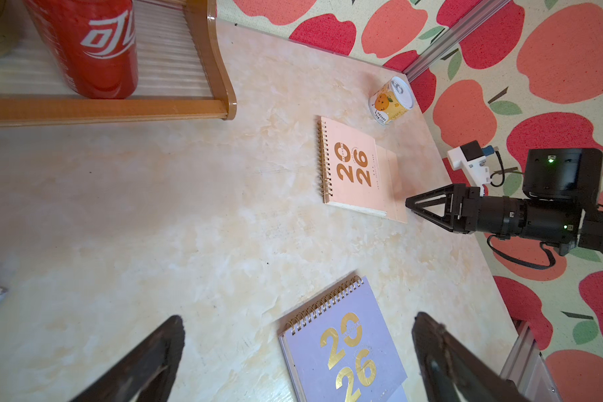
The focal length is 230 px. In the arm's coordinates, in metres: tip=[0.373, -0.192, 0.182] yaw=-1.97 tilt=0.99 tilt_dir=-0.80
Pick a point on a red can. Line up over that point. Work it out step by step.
Red can: at (91, 45)
Where the gripper would land: (211, 310)
Gap right in the image: about -0.129 m
Gap up in the image: about 0.175 m
Image right, in the arm's axes = (cos(yaw), sin(yaw)) = (cos(-1.97), sin(-1.97)) = (-0.389, -0.921)
Image up, in the arm's axes = (-sin(yaw), cos(yaw)) = (0.921, -0.389)
Move = gap right * image right + gap up * image up = -0.129 * (-0.389, -0.921) + 0.175 * (0.921, -0.389) = (0.211, 0.051) m
Target = tip + move = (0.373, -0.192) + (0.211, 0.051) = (0.584, -0.141) m
Distance to move = sqrt(0.211^2 + 0.051^2) = 0.217 m
Lined up before moving (within 0.02 m)? 0.217 >= 0.02, so no
